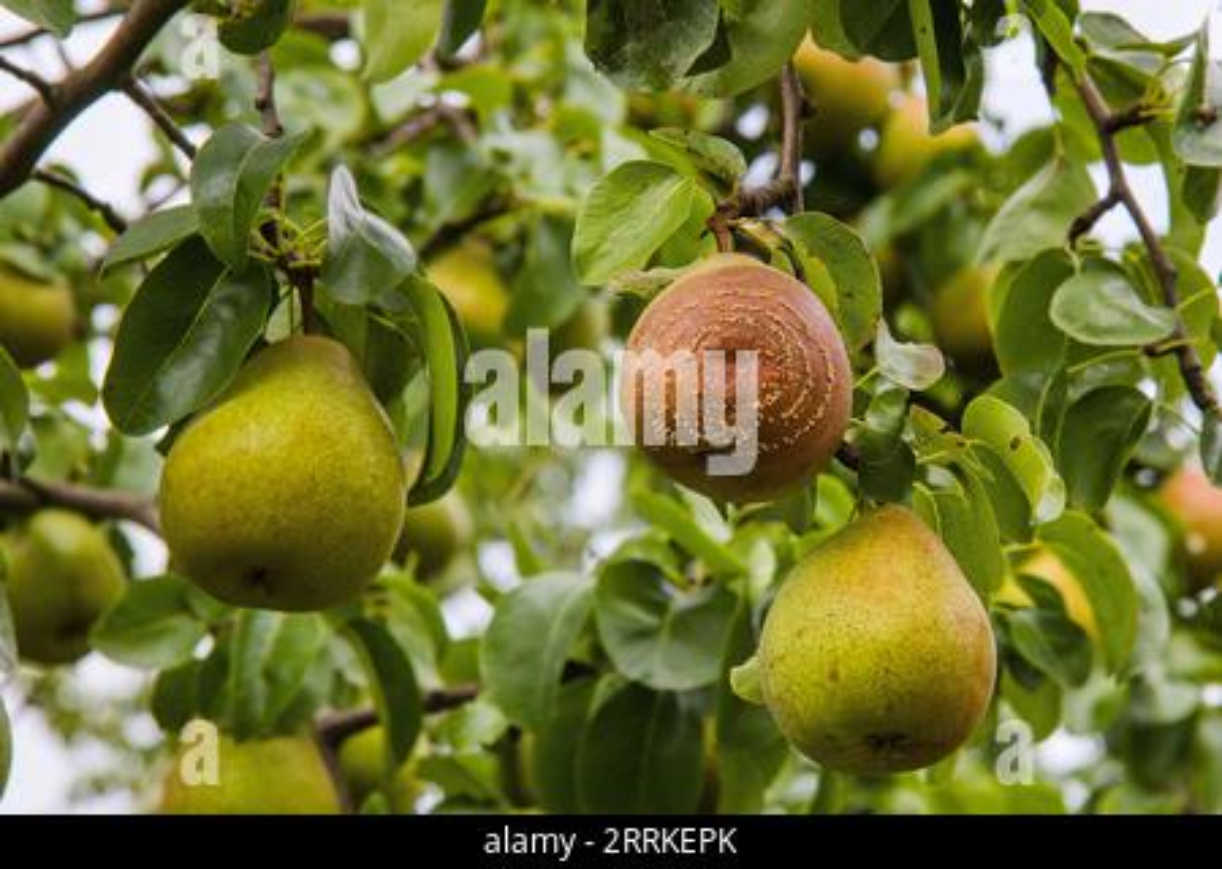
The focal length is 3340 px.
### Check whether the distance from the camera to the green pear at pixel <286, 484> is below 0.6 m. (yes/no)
No.

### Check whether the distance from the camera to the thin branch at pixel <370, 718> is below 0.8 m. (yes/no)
No.

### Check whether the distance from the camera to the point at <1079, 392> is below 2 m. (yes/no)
Yes.

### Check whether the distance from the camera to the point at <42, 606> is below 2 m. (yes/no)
Yes.

